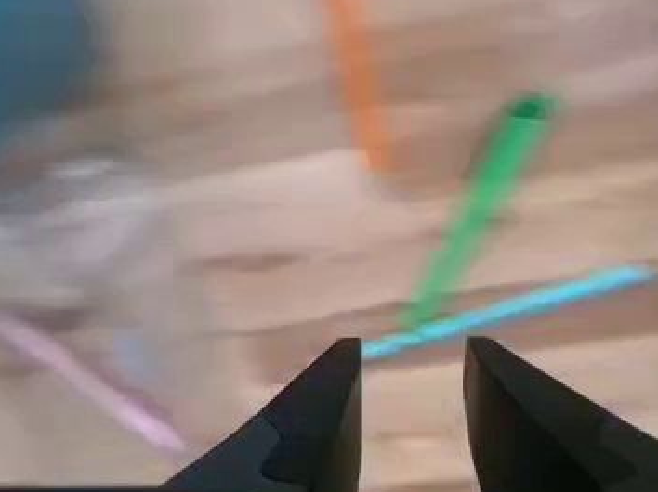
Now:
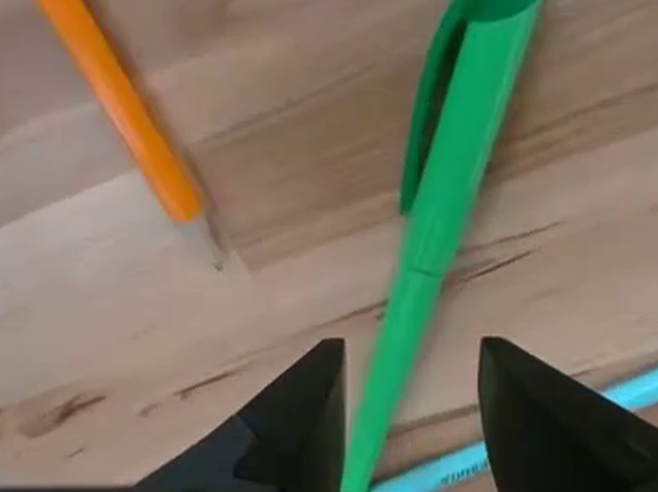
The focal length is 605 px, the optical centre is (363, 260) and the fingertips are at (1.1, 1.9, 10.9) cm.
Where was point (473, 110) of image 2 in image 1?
[513, 152]
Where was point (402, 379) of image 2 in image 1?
[456, 270]
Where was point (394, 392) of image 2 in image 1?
[449, 276]
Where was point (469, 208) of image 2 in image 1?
[494, 201]
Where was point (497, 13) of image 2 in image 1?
[527, 117]
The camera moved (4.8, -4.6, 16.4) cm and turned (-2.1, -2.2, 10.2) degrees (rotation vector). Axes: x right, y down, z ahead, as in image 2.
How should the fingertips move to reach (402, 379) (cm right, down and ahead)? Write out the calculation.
Same point in image 1: (456, 270)
Lens distortion: small
With the camera's turn undone = (456, 270) rotated by (2.1, 2.2, -10.2) degrees = (478, 229)
Parallax in y = 229 - 379 = -150 px
Pixels from centre = 229 - 260 = -31 px
Depth = (focal length * move down - pixels from centre * move ahead) / parallax = (605 * (-4.6) - (-31) * 16.4) / (-150) = (-2783 - (-508.4)) / (-150) = -2274.6 / (-150) = 15.2 cm
Right of the camera = (x - centre x) * depth / focal length = (402 - 363) * 15.2 / 605 = 1.0 cm
Down from the camera = (y - centre y) * depth / focal length = (379 - 260) * 15.2 / 605 = 3.0 cm
From the fingertips = (right, down, depth) - fingertips = (1.0, 3.0, 15.2) - (1.1, 1.9, 10.9) = (-0.1, 1.1, 4.3) cm
Between the fingers? no
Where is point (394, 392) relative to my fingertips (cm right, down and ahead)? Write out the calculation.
Same point in image 1: (449, 276)
Lens distortion: small
With the camera's turn undone = (449, 276) rotated by (2.1, 2.2, -10.2) degrees = (472, 236)
Parallax in y = 236 - 392 = -156 px
Pixels from centre = 236 - 260 = -24 px
Depth = (focal length * move down - pixels from centre * move ahead) / parallax = (605 * (-4.6) - (-24) * 16.4) / (-156) = (-2783 - (-393.6)) / (-156) = -2389.4 / (-156) = 15.3 cm
Right of the camera = (x - centre x) * depth / focal length = (394 - 363) * 15.3 / 605 = 0.8 cm
Down from the camera = (y - centre y) * depth / focal length = (392 - 260) * 15.3 / 605 = 3.3 cm
From the fingertips = (right, down, depth) - fingertips = (0.8, 3.3, 15.3) - (1.1, 1.9, 10.9) = (-0.3, 1.4, 4.4) cm
Between the fingers? no
